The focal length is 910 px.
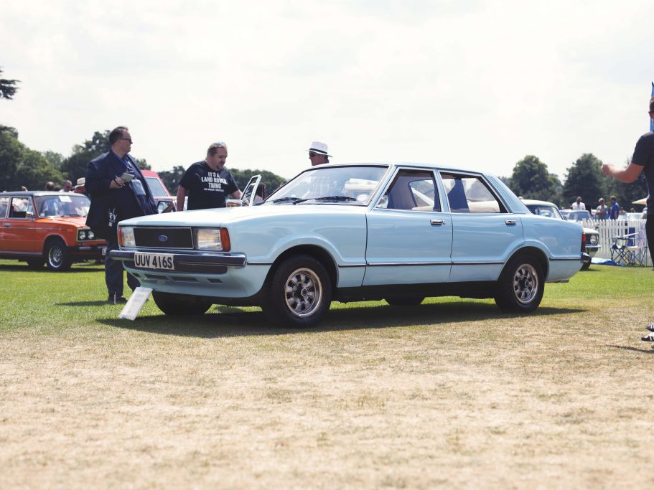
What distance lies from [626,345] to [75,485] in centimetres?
504

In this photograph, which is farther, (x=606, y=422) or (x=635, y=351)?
(x=635, y=351)

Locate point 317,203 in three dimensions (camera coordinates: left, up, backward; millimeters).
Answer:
(89, 398, -8689)

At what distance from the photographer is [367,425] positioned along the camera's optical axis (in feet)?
14.2

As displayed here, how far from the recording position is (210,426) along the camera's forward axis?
4359mm

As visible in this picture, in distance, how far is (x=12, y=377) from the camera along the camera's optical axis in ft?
18.8

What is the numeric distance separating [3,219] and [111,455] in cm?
1860

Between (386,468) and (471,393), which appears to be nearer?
(386,468)

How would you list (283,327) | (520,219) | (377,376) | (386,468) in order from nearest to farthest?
(386,468) → (377,376) → (283,327) → (520,219)

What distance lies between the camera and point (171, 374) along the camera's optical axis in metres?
5.77

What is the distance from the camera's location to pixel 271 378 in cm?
564

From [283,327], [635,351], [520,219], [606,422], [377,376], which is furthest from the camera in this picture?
[520,219]

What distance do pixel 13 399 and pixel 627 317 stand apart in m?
6.54

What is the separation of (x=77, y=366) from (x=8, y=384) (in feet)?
2.25

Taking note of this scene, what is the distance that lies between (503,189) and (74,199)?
13555mm

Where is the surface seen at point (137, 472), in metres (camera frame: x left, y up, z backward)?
(0.74, -0.89, -3.57)

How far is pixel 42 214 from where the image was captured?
20.5m

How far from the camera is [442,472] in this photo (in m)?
3.53

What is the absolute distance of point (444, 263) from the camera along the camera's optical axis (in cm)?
906

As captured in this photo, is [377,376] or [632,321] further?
[632,321]

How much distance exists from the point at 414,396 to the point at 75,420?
71.6 inches

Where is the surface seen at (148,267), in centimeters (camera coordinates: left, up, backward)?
(164, -21, -839)

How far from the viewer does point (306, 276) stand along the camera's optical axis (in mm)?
8097
